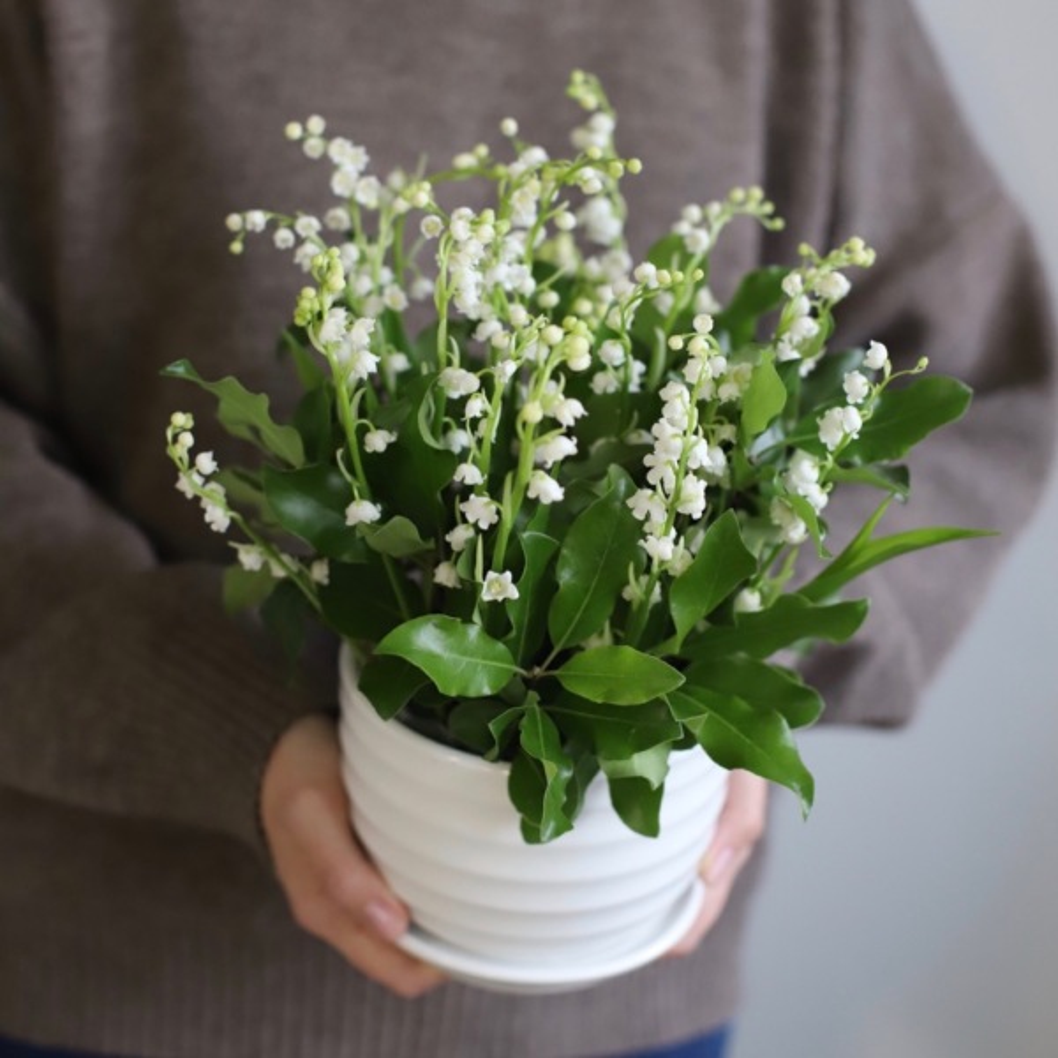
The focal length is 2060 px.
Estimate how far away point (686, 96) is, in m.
1.06
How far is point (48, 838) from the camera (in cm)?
104.0
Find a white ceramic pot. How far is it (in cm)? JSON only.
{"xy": [514, 879], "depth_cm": 74.5}
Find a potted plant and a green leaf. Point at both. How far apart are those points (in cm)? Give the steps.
Potted plant: pixel (554, 531), depth ≈ 71.0 cm
Green leaf: pixel (780, 628), depth ≈ 71.2 cm
Difference across the image ≈ 8.5 cm
Depth difference = 71.2 − 71.0 = 0.2 cm
Straight-line distance = √(difference across the image² + depth difference²) = √(8.5² + 0.2²) = 8.5 cm
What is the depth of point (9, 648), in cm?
98.1
